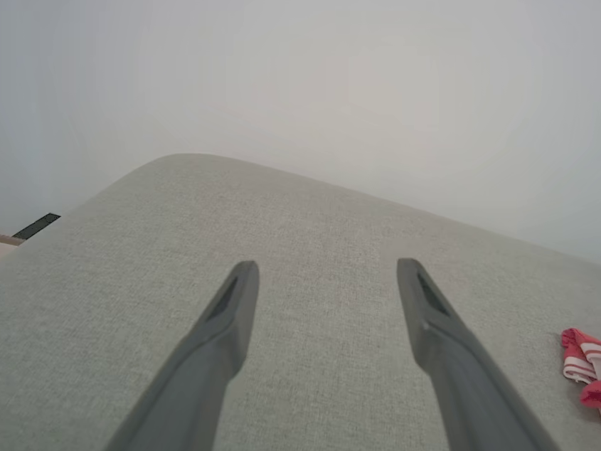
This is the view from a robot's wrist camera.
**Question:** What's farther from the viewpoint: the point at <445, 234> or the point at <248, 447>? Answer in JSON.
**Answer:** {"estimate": "point at <445, 234>"}

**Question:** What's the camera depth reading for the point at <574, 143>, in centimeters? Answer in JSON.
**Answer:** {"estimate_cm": 58.5}

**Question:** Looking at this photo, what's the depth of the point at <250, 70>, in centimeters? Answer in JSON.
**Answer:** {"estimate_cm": 61.9}

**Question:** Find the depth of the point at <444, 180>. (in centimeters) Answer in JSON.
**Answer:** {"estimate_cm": 66.0}

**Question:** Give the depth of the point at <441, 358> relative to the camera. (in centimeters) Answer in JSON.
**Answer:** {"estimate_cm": 7.2}

